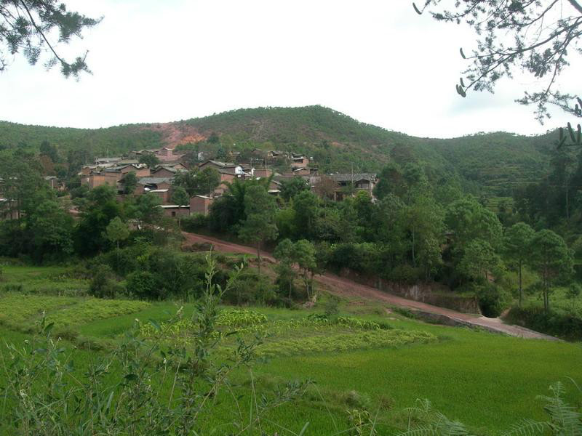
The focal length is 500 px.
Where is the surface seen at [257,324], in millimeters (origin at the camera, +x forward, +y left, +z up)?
(18750, 1233, -3971)

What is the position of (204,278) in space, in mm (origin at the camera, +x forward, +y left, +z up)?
(2570, 440, -310)

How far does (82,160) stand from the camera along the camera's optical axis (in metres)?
60.2

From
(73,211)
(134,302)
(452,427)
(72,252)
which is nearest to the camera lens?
(452,427)

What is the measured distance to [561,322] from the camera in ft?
74.5

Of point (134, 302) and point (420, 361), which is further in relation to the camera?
point (134, 302)

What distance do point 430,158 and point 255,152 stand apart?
22.7 metres

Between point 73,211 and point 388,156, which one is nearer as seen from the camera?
point 73,211

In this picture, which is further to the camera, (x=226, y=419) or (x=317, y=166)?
(x=317, y=166)

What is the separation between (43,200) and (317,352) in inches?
1080

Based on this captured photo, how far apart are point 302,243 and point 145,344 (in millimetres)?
23407

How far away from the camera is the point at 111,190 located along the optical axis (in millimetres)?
36469

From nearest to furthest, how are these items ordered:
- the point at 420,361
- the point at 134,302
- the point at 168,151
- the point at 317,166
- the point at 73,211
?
the point at 420,361 < the point at 134,302 < the point at 73,211 < the point at 317,166 < the point at 168,151

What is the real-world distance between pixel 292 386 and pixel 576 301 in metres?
26.0

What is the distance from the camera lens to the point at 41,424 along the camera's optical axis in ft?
7.22

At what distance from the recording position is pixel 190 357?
2.44 metres

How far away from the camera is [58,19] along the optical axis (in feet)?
25.2

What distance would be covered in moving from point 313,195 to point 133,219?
12616 millimetres

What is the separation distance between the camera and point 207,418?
5480mm

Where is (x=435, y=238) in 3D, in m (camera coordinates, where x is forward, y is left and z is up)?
(29.91, -8.58, -1.23)

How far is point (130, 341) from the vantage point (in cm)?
248

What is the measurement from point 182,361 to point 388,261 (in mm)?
29070

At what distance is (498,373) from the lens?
1206cm
